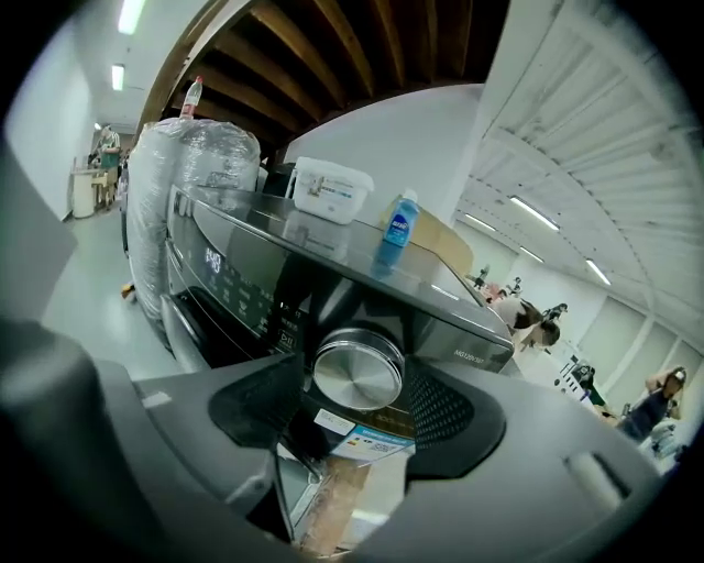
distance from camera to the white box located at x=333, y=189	11.7 inches
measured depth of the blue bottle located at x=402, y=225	12.5 inches
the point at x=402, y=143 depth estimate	47.3 inches
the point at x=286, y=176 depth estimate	40.1 inches
